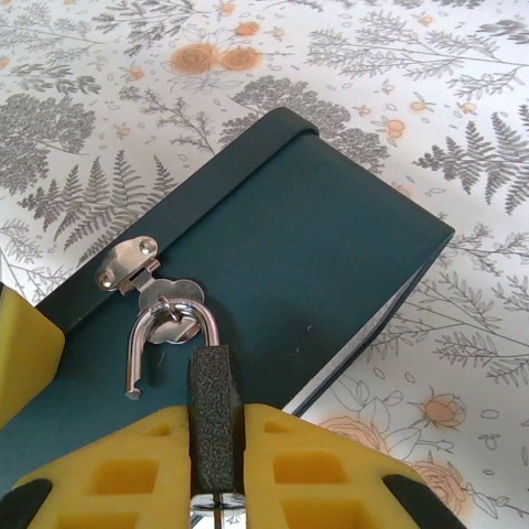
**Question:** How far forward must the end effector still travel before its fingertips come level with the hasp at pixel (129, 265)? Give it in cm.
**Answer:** approximately 5.3cm

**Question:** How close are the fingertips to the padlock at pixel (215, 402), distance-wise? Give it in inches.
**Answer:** approximately 0.6in

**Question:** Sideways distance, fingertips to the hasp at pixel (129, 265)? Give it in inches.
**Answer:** 1.0in left

